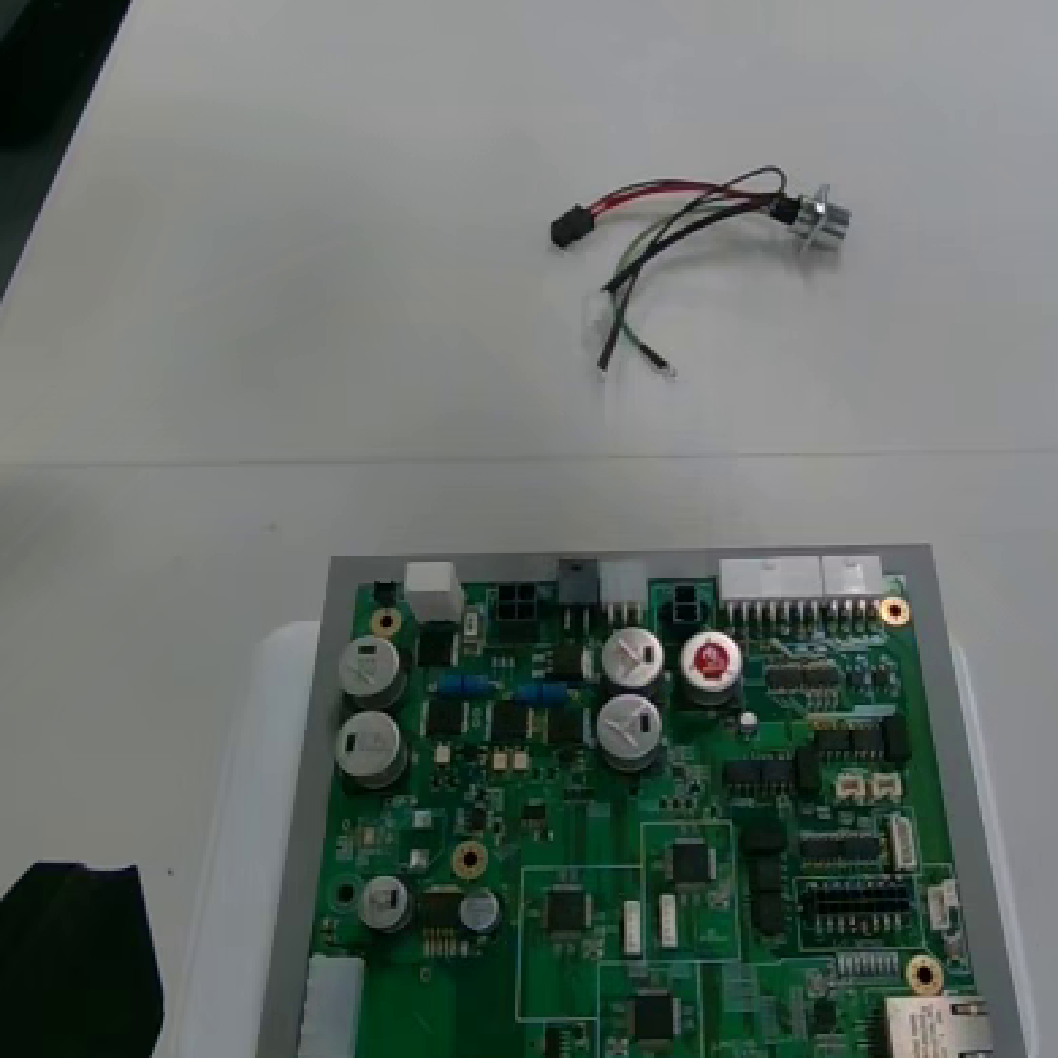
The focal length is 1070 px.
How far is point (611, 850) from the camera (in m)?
0.293
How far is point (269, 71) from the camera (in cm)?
71.8
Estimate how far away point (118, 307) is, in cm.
59.8
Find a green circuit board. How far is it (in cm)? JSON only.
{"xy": [766, 899], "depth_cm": 28.4}
